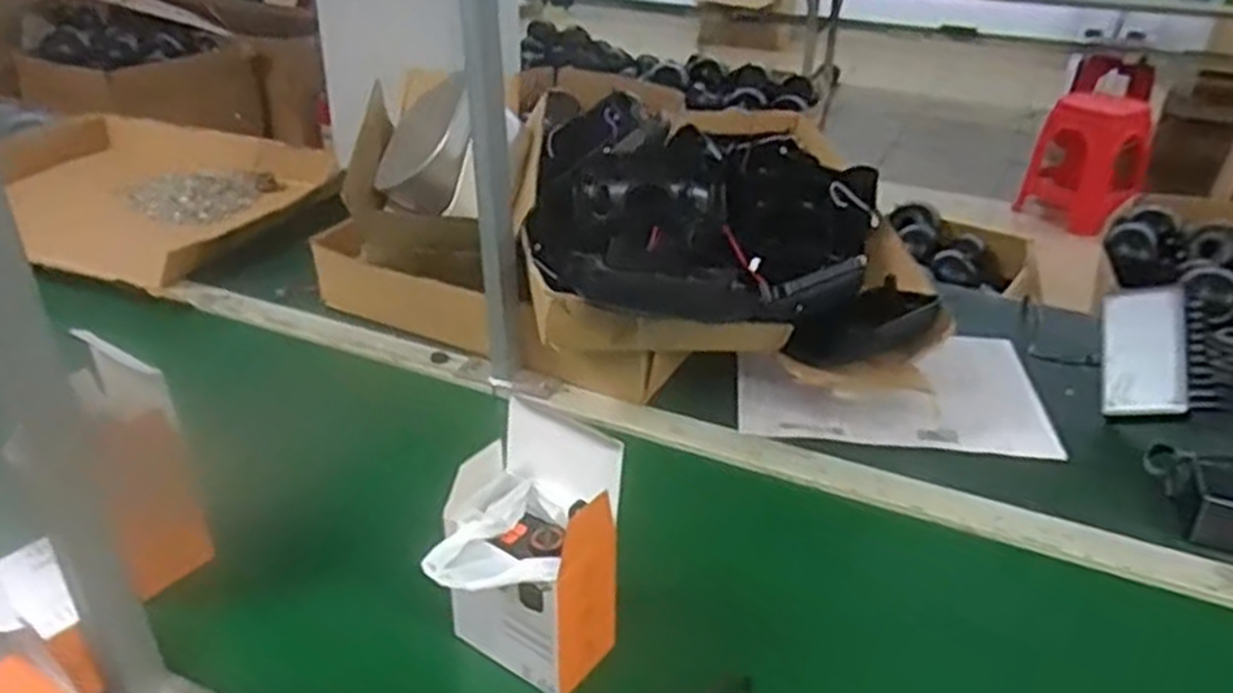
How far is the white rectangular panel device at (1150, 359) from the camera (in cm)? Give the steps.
Edges: (1143, 289), (1143, 416)
Real size ≈ 12.1 cm
Size in pixels = 416 − 289 = 127 px
Focal length ≈ 930 px
Depth = focal length × real size / size in pixels = 930 × 12.1 / 127 = 88.6 cm
